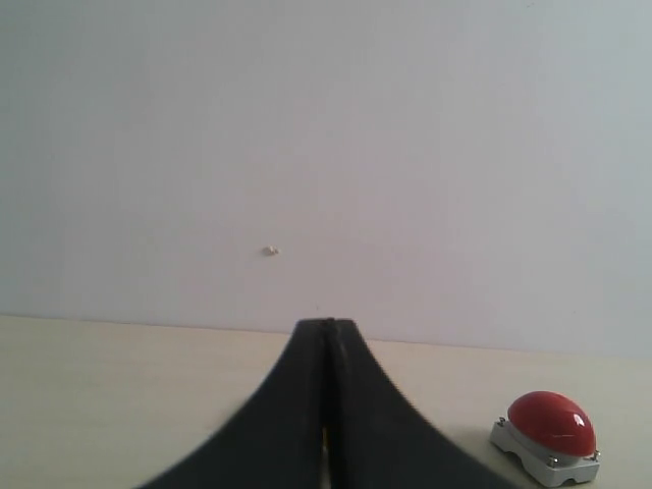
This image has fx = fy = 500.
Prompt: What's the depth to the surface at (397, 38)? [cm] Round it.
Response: 68 centimetres

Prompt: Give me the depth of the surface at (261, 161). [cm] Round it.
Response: 68 centimetres

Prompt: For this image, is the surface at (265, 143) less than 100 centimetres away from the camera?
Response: Yes

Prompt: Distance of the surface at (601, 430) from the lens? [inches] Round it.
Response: 25 inches

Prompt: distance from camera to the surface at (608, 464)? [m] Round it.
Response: 0.57 metres

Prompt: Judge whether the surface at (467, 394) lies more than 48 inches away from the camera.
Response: No

